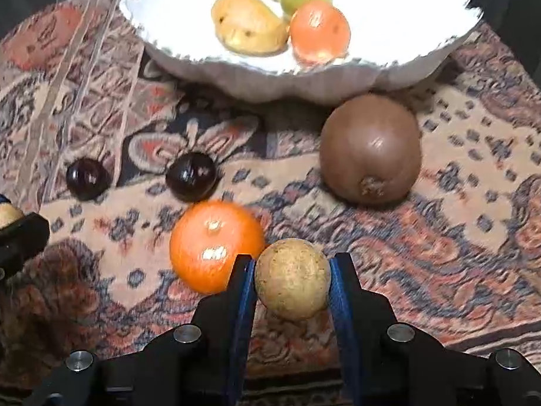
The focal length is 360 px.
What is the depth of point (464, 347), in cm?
14.8
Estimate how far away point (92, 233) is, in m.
0.188
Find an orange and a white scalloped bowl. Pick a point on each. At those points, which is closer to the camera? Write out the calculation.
Orange: pixel (213, 232), depth ≈ 15.6 cm
White scalloped bowl: pixel (405, 12), depth ≈ 30.0 cm
Compare the depths: 15.6 < 30.0
Answer: orange
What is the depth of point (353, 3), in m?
0.328
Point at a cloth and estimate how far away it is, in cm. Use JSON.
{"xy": [507, 246], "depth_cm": 18.0}
